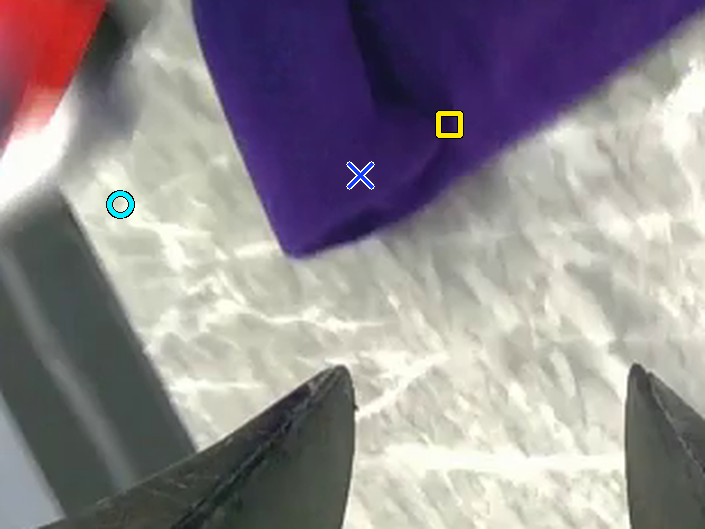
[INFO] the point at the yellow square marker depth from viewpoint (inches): 11.2
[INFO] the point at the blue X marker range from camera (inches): 11.1
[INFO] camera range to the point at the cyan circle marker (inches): 16.1
